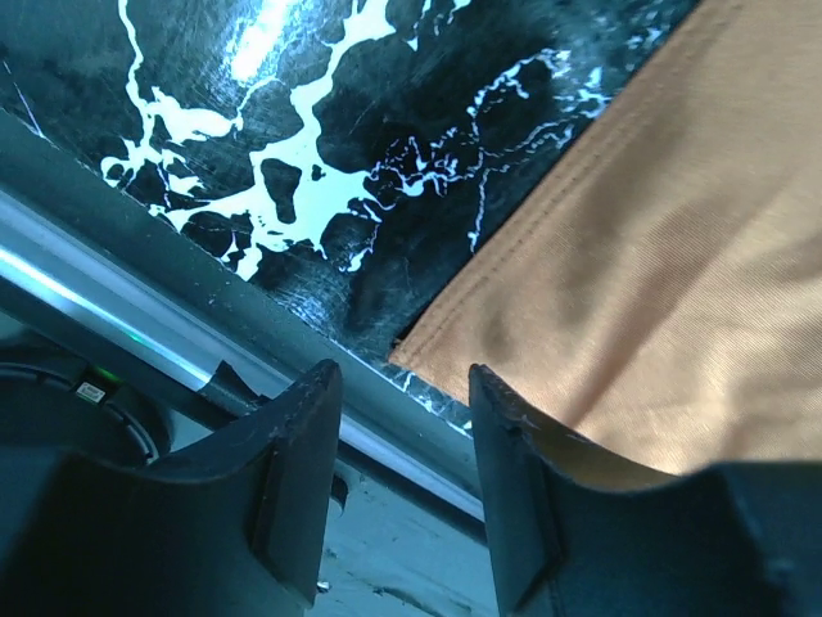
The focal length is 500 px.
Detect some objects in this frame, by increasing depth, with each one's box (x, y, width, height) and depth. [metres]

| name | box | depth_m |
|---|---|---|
| tan cloth | [392, 0, 430, 473] | 0.140 |
| silver metal rail | [0, 190, 483, 331] | 0.151 |

